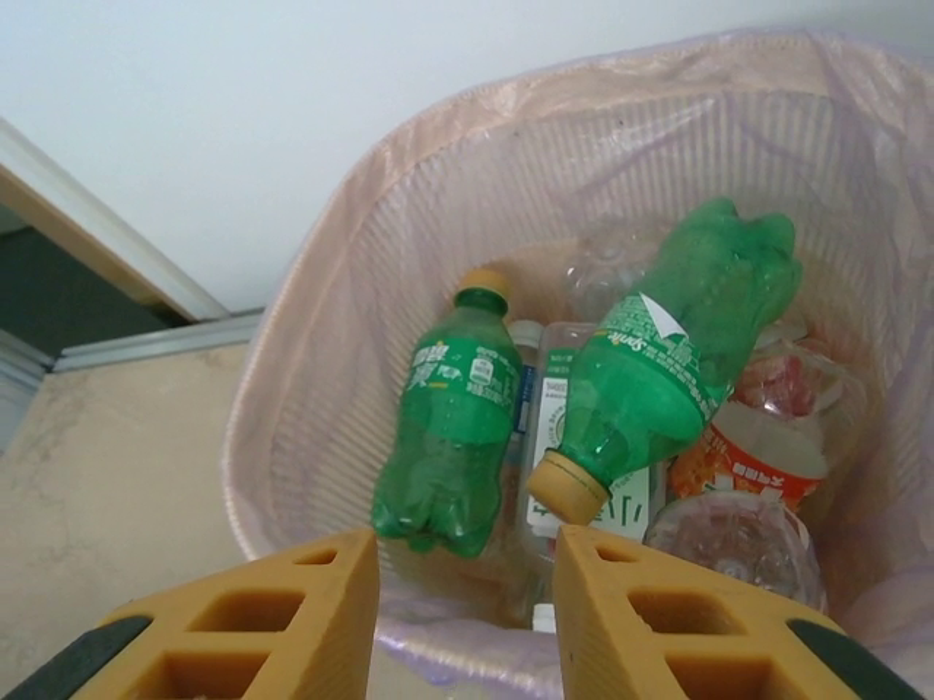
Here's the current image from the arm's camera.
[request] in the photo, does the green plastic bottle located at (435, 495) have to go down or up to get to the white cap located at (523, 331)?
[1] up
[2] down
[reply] [1] up
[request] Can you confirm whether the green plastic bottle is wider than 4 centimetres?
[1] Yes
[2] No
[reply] [1] Yes
